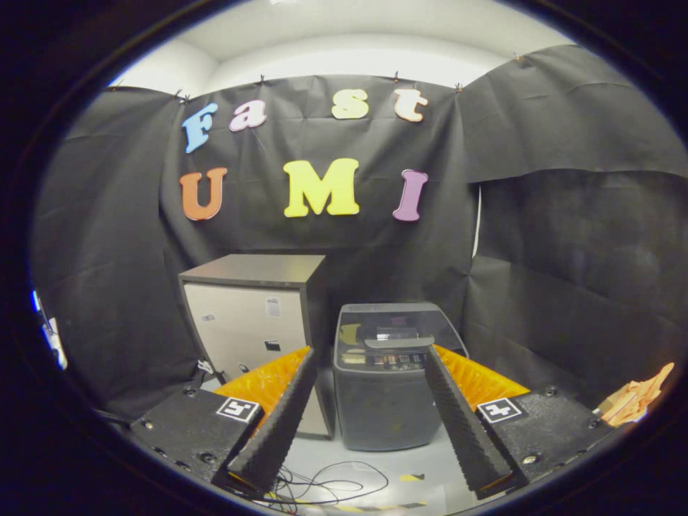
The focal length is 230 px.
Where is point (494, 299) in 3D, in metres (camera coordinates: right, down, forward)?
(0.683, 0.224, 0.883)

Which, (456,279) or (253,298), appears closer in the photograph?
(253,298)

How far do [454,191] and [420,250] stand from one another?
38.5cm

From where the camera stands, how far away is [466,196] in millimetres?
988

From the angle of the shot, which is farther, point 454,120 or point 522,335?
point 454,120

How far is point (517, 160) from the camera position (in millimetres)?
617

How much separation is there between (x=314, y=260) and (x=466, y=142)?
0.990m

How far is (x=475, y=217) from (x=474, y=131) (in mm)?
517

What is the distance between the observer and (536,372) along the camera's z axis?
21.82 inches

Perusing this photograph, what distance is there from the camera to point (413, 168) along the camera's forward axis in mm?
1021

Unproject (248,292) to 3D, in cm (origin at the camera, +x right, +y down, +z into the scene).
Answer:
(-22.7, 9.1, 50.5)

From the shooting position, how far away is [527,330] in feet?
2.173

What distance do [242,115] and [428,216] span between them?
121.0cm

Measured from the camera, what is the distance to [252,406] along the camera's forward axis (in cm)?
7.0

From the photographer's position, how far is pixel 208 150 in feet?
3.192

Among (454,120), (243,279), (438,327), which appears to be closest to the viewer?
(243,279)

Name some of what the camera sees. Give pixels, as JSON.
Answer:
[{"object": "pale floor", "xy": [379, 461]}]

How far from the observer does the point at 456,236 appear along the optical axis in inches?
40.93
